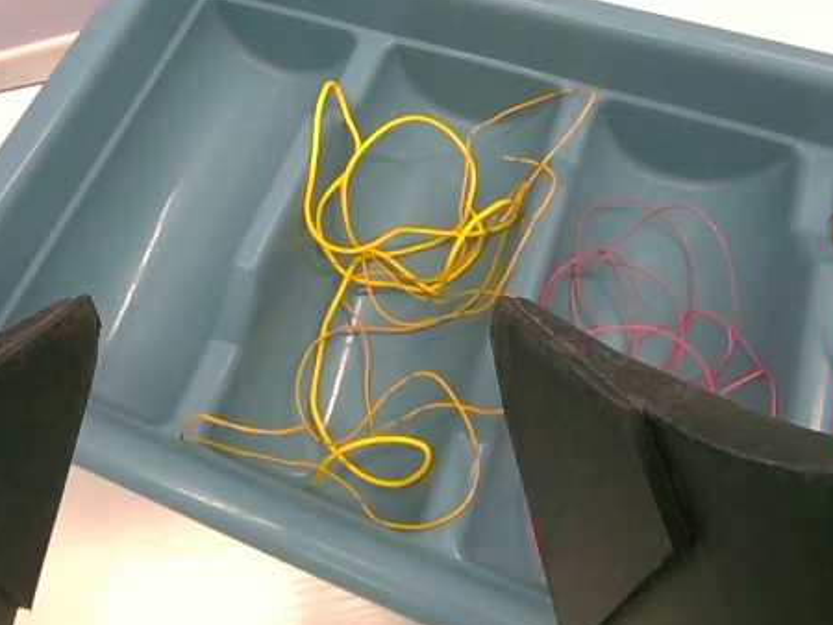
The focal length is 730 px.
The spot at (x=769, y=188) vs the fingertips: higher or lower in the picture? higher
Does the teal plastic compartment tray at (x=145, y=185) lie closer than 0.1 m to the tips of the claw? no
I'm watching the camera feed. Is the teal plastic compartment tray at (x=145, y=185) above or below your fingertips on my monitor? above
